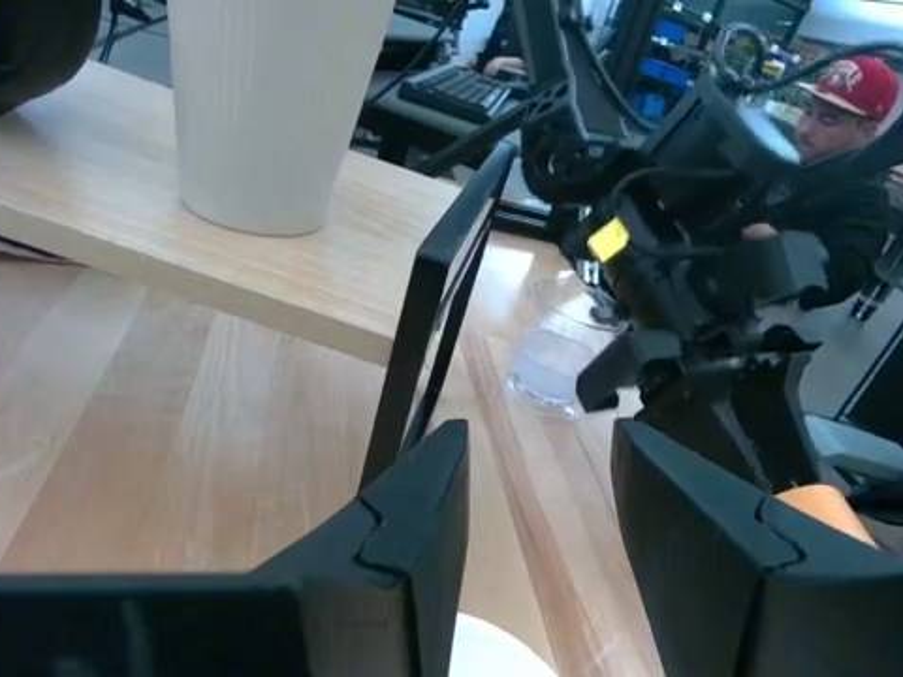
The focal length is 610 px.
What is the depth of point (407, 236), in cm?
27.3
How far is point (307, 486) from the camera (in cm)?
33.0
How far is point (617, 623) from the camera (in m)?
0.31
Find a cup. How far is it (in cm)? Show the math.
Location: (271, 57)
Edge pixels: (177, 117), (356, 117)
Span in the image = 356 - 177 = 179 px
True span ≈ 6.1 cm
Distance from the camera = focal length · true span / span in the image = 610 · 6.1 / 179 = 20.8 cm
